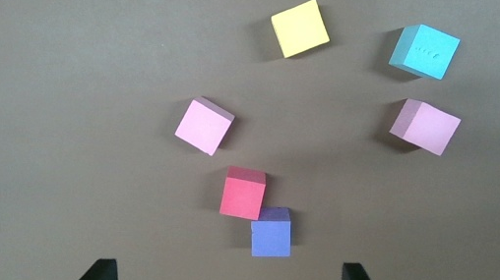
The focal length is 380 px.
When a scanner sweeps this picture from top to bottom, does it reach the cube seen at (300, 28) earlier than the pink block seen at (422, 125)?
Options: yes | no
yes

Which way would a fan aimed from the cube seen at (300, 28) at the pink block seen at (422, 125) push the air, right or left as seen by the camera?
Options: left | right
right

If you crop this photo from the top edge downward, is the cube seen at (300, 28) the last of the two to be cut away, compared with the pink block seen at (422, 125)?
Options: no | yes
no

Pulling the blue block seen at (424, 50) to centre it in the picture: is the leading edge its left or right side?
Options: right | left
left

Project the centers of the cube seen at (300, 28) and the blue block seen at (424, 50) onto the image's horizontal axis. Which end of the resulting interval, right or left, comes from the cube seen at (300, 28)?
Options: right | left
left

